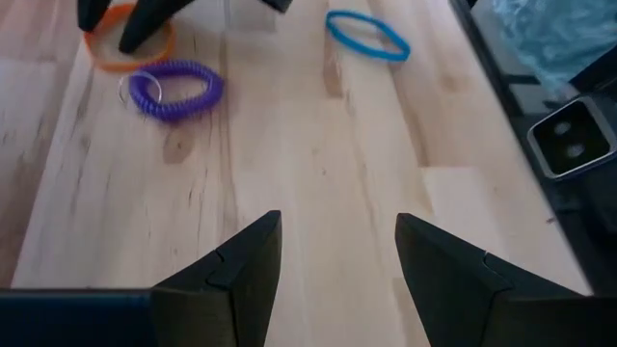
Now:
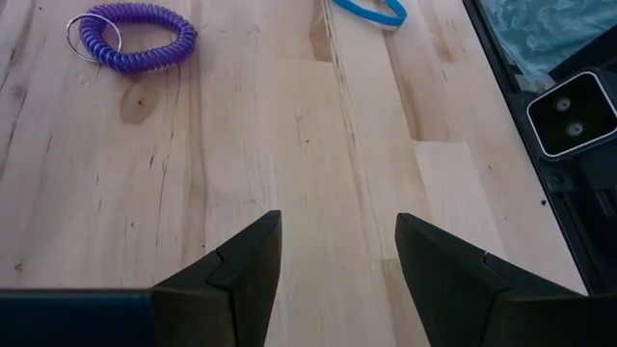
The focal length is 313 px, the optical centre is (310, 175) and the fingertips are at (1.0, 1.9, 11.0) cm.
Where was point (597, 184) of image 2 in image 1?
[600, 203]
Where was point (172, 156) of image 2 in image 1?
[206, 191]
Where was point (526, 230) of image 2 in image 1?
[532, 247]
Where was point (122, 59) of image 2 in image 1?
[163, 109]
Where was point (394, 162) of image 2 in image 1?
[404, 188]
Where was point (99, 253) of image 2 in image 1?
[150, 277]
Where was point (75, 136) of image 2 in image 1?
[128, 176]
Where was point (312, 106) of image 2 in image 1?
[327, 139]
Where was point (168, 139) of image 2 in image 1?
[203, 176]
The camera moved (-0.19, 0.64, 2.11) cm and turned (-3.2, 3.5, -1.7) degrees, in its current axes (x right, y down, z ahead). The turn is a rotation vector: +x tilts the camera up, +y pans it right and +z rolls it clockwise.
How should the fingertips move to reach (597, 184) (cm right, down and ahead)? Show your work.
In image 1: (600, 203)
Lens distortion: small
Corrected for the turn = (600, 203) rotated by (3.2, -3.5, 1.7) degrees = (565, 192)
Disparity in x = 565 − 597 = -32 px
Pixels from centre = 565 − 310 = 255 px
Depth = (focal length × move right − pixels from centre × move ahead) ÷ disparity = (313 × (-0.19) − 255 × 2.11) ÷ (-32) = (-59.47 − 538.05) ÷ (-32) = -597.52 ÷ (-32) = 18.7 cm
Right of the camera ≈ 17.4 cm
Down from the camera ≈ 0.5 cm
Offset = (right, down, depth) − fingertips = (17.4, 0.5, 18.7) − (1.0, 1.9, 11.0) = (16.4, -1.4, 7.7) cm
If I closed now, would that point be between the fingertips? no
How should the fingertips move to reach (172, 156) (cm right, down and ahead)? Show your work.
In image 1: (206, 191)
Lens distortion: small
Corrected for the turn = (206, 191) rotated by (3.2, -3.5, 1.7) degrees = (184, 170)
Disparity in y = 170 − 156 = 14 px
Pixels from centre = 170 − 175 = -5 px
Depth = (focal length × move down − pixels from centre × move ahead) ÷ disparity = (313 × 0.64 − (-5) × 2.11) ÷ 14 = (200.32 − (-10.55)) ÷ 14 = 210.87 ÷ 14 = 15.1 cm
Right of the camera = (x − centre x) × depth ÷ focal length = (172 − 310) × 15.1 ÷ 313 = -6.7 cm
Down from the camera = (y − centre y) × depth ÷ focal length = (156 − 175) × 15.1 ÷ 313 = -0.9 cm
Offset = (right, down, depth) − fingertips = (-6.7, -0.9, 15.1) − (1.0, 1.9, 11.0) = (-7.7, -2.8, 4.1) cm
If I closed now, would that point be between the fingertips? no
